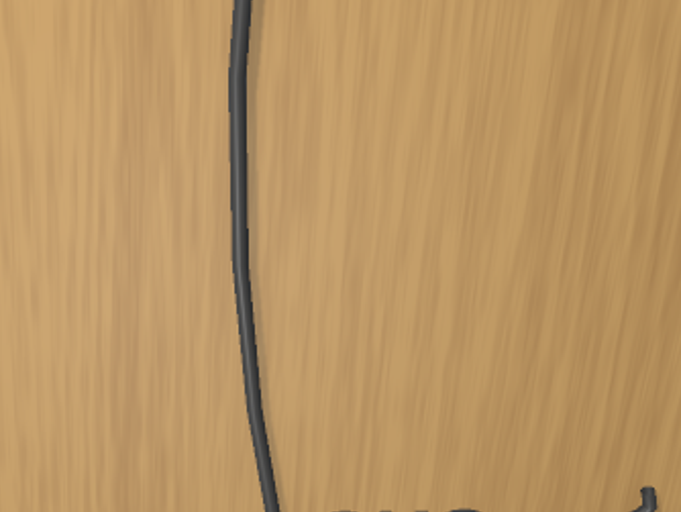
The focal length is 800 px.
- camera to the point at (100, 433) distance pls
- 24.3 centimeters
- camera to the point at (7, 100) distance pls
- 21.7 centimeters
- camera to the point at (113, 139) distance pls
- 21.9 centimeters
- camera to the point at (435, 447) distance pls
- 24.1 centimeters
